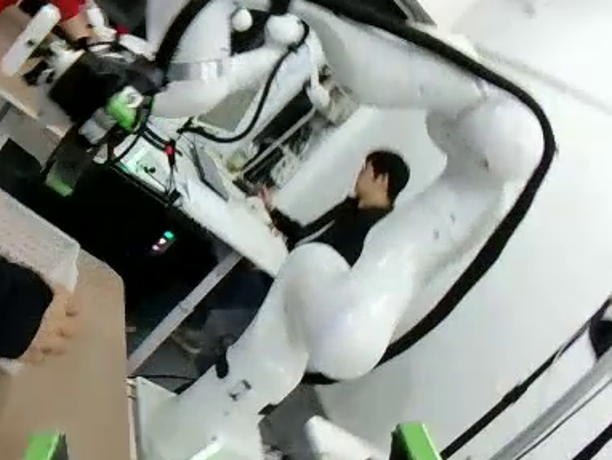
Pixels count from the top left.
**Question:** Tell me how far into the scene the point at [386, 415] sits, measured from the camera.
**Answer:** 300.9 cm

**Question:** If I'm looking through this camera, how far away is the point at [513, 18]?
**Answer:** 403.5 cm

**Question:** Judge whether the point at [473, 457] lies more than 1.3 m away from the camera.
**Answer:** yes

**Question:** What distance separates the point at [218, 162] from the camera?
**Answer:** 266.1 cm

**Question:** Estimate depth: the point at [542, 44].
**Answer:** 367.4 cm

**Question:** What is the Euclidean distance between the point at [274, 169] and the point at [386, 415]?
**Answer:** 260.7 cm

